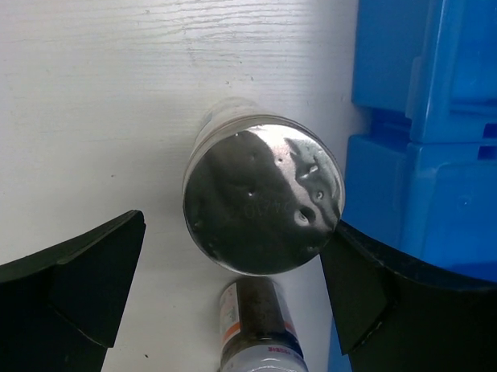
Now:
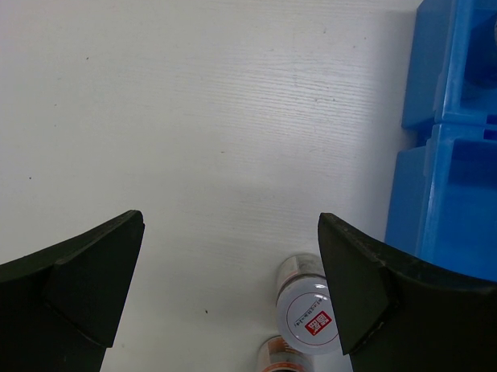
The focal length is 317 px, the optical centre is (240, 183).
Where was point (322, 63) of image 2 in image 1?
[226, 26]
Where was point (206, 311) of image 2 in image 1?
[146, 355]
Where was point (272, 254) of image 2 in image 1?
[208, 283]
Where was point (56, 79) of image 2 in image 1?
out of view
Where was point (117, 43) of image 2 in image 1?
out of view
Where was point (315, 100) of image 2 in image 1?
[226, 83]
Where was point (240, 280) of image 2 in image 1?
[176, 317]
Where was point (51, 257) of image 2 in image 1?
on the gripper
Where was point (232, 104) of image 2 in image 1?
[108, 106]
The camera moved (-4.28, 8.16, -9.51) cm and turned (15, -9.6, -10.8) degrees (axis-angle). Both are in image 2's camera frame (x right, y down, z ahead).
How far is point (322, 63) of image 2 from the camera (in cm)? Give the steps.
Match in image 1: (226, 26)
Lens distortion: small
With the camera's turn undone = (226, 26) rotated by (-15, 9.6, 10.8) degrees = (298, 123)
Shift in y = 123 - 63 = 60 px
Pixels from centre = 123 - 183 = -60 px
Depth = (focal length * move down - pixels from centre * move ahead) / shift = (317 * 8.16 - (-60) * (-9.51)) / 60 = (2586.72 - 570.6) / 60 = 2016.12 / 60 = 33.6 cm
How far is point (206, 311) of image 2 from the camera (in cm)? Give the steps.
Match in image 1: (146, 355)
Lens distortion: small
With the camera's turn undone = (146, 355) rotated by (-15, 9.6, 10.8) degrees = (146, 450)
Shift in y = 450 - 311 = 139 px
Pixels from centre = 450 - 183 = 267 px
Depth = (focal length * move down - pixels from centre * move ahead) / shift = (317 * 8.16 - 267 * (-9.51)) / 139 = (2586.72 - (-2539.17)) / 139 = 5125.89 / 139 = 36.9 cm
